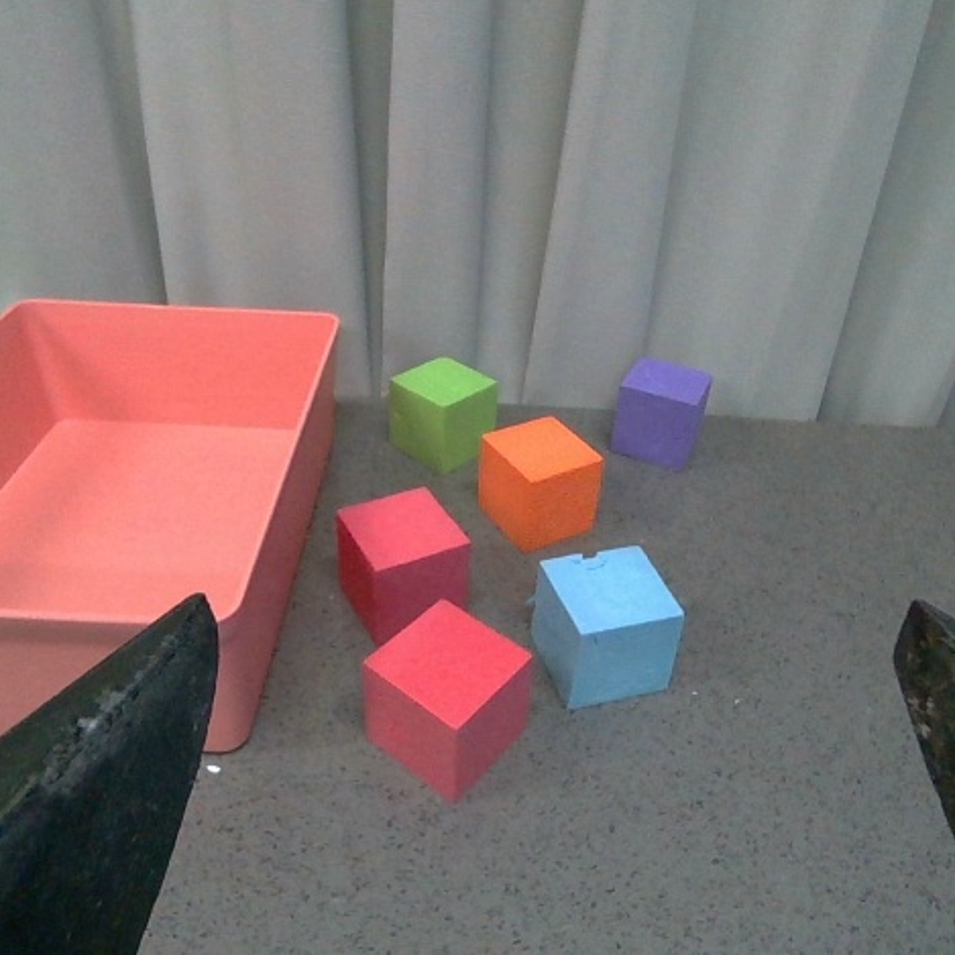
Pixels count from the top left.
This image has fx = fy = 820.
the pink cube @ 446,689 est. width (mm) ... 82
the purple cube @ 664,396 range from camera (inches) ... 24.5
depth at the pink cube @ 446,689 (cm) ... 37.7
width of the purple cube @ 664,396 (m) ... 0.067
